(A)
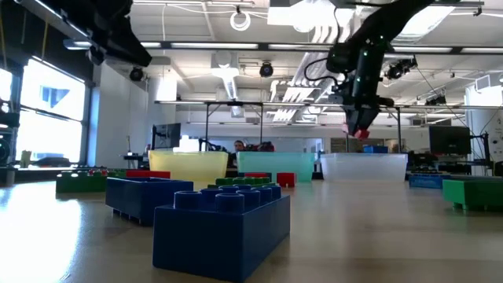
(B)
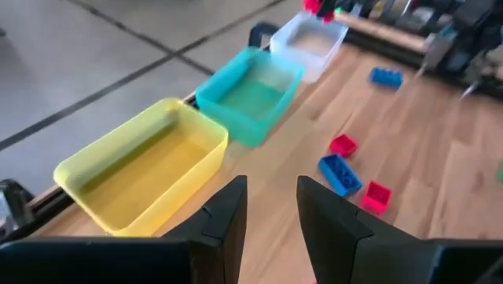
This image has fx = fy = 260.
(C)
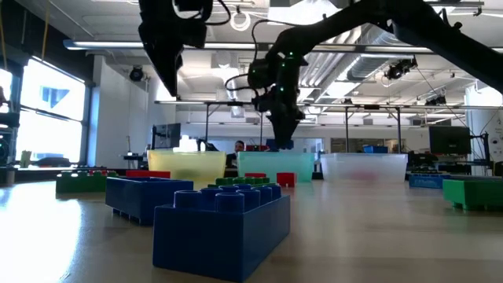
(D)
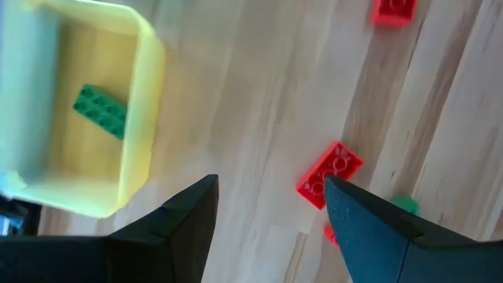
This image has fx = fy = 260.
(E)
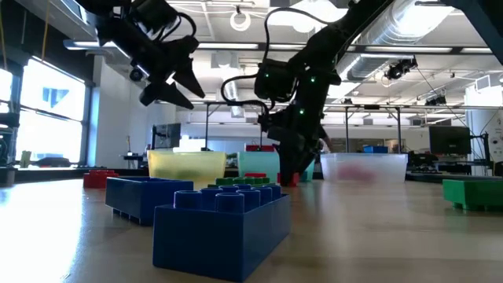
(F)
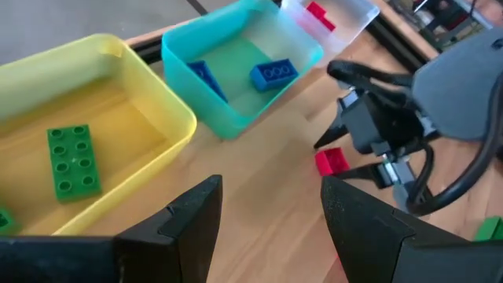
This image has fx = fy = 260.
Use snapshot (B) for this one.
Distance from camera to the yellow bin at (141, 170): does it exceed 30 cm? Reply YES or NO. YES.
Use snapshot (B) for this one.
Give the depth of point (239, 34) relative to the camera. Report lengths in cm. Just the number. 251.1
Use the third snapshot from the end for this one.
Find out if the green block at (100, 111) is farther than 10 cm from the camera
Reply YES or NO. YES.
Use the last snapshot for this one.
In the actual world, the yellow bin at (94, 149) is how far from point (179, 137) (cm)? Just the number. 8.0
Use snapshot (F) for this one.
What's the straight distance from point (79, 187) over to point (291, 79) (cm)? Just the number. 27.8
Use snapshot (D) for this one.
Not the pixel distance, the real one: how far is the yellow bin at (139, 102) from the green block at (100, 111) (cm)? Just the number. 7.2
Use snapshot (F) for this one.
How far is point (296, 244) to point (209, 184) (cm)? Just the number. 21.8
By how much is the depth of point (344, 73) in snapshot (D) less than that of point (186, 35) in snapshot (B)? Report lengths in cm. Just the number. 216.6
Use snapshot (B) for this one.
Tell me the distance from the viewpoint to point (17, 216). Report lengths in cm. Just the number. 28.5
